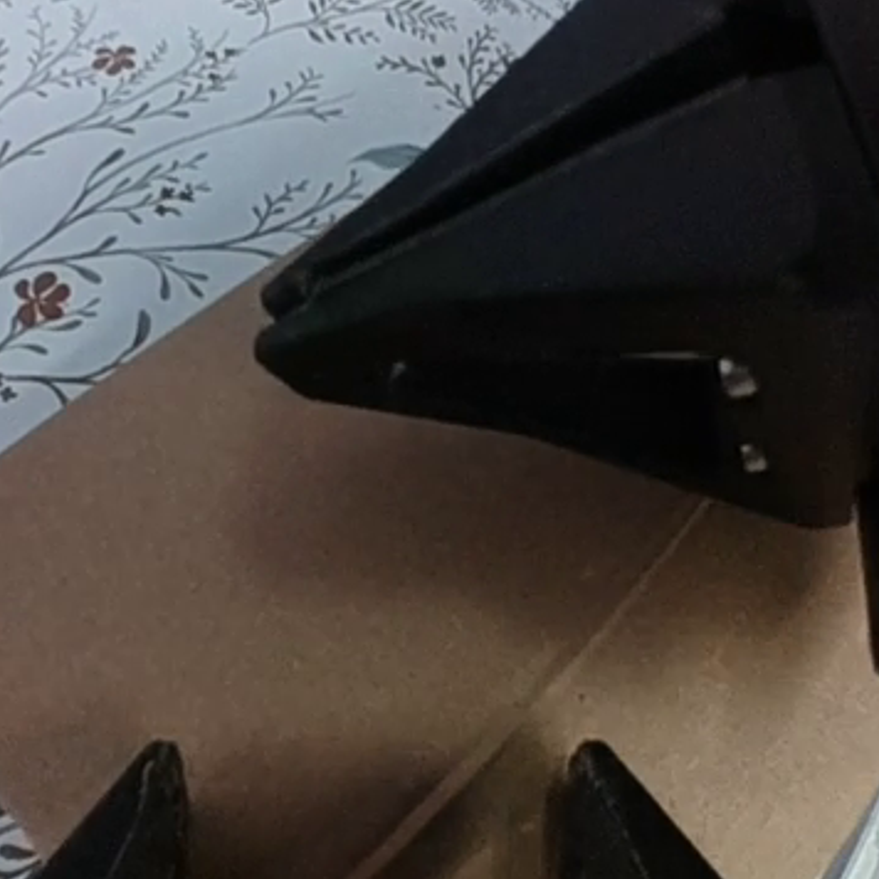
hmm, the paper box at (309, 588)... left of my hand or right?
Left.
Question for the scene: gripper goes 8 centimetres ahead in its facing direction — is the paper box at (309, 588) still beyond it?
Nope.
